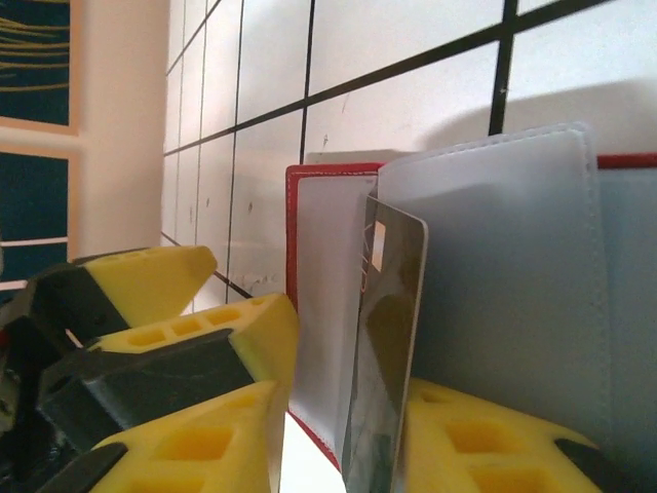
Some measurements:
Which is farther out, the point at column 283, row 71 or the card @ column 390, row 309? point at column 283, row 71
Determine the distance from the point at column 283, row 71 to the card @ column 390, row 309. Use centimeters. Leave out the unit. 14.7
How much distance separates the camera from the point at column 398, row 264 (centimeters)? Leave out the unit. 9.1
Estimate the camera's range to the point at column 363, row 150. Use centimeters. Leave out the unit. 13.6
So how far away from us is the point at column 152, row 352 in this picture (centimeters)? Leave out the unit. 10.6
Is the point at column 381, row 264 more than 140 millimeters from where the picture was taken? No.
